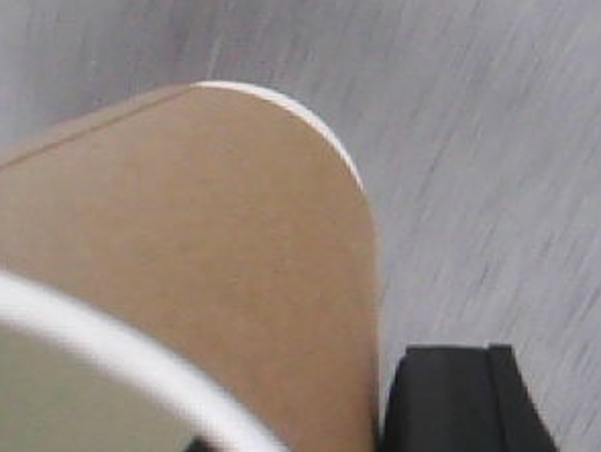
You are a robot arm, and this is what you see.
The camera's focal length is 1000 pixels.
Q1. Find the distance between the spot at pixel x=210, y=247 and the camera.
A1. 10.1 centimetres

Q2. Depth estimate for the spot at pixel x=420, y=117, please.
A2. 31.8 centimetres

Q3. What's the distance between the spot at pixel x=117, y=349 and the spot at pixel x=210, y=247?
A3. 2.9 centimetres

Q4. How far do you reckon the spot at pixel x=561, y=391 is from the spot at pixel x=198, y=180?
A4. 20.7 centimetres

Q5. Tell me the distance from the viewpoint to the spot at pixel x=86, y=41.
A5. 36.0 centimetres

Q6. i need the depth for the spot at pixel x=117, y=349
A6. 7.3 centimetres

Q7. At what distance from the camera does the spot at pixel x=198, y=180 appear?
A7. 12.0 centimetres

